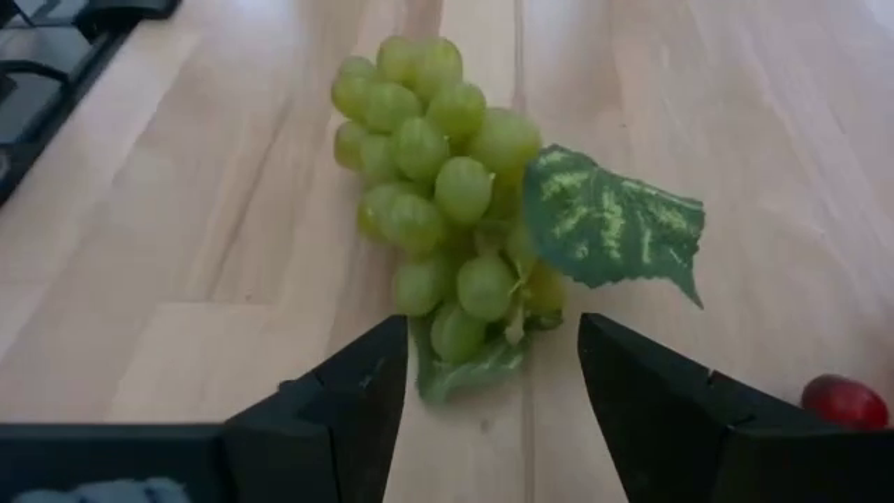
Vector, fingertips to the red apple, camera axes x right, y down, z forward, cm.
[9.6, 2.1, 1.1]
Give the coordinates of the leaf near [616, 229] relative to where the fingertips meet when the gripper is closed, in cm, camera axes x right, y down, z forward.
[3.0, -2.4, 0.1]
